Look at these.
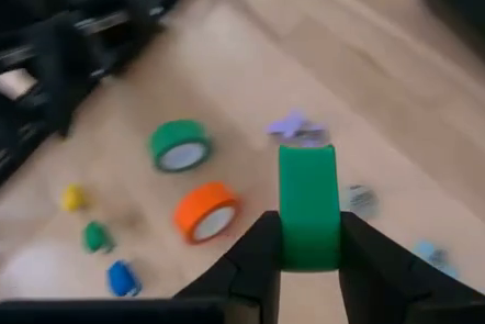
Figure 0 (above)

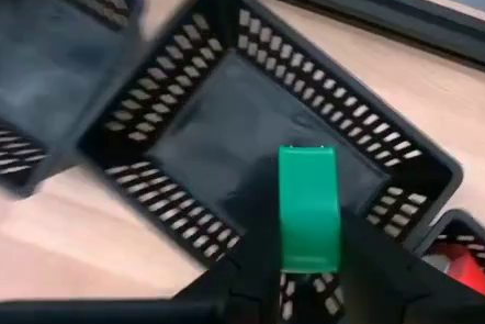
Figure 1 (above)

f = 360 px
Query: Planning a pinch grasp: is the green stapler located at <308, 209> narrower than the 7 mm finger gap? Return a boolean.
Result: false
